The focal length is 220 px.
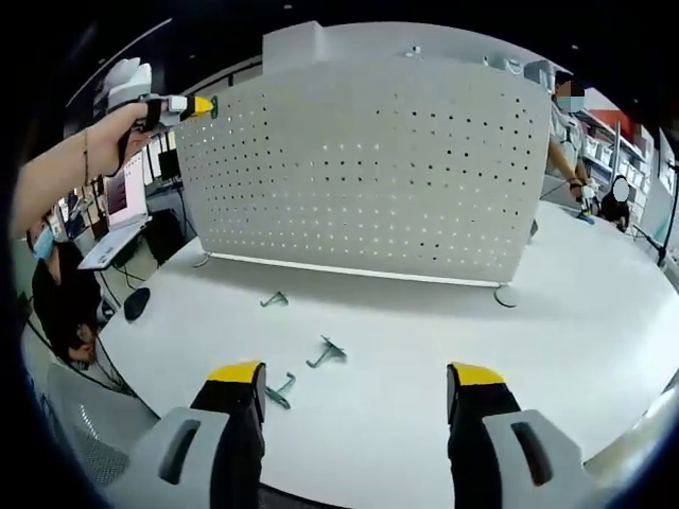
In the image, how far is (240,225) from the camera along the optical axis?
0.423 metres

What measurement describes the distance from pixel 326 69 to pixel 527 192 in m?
0.356

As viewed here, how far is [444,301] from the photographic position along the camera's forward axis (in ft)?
1.149

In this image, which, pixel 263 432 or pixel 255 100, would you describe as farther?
pixel 255 100

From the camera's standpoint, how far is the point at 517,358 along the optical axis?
0.775 feet

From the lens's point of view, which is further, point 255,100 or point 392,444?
point 255,100

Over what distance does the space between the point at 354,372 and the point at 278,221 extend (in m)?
0.292

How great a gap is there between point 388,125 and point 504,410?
12.71 inches

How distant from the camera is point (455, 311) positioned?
0.330 meters

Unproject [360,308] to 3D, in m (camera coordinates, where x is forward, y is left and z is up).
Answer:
(0.350, -0.012, -0.076)

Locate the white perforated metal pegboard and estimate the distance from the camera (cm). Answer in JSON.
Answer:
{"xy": [371, 170], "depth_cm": 31.0}

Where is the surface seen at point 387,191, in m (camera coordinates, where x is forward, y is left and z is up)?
(0.323, -0.052, 0.103)

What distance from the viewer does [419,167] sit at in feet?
0.957

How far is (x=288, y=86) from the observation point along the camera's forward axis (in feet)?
0.836

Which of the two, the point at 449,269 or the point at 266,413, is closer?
the point at 266,413

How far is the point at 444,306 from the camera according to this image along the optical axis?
13.41 inches

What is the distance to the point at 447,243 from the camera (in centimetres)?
34.8

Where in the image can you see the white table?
[552, 318]

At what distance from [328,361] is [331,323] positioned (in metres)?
0.066
